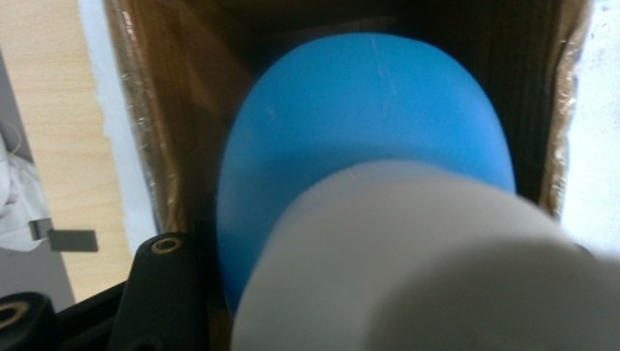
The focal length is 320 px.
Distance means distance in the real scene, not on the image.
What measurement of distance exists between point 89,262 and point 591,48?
1.434ft

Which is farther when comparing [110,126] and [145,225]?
[145,225]

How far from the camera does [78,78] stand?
25.1 cm

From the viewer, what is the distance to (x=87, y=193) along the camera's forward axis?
27.7 centimetres

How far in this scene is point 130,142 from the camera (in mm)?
251

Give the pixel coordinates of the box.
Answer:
[157, 125]

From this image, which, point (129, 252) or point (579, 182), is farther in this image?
point (129, 252)

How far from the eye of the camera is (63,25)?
241 millimetres

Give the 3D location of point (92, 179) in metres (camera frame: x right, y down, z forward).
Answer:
(-0.188, 0.003, 0.272)

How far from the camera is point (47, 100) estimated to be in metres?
0.26

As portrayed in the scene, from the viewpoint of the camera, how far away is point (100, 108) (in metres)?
0.26

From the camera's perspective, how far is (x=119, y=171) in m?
0.26

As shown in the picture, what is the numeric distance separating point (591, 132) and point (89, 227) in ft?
1.35

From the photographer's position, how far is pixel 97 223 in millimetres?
283

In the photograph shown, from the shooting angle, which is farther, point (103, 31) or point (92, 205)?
point (92, 205)

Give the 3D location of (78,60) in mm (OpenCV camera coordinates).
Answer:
(-182, -90, 247)

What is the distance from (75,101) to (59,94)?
1.4 cm
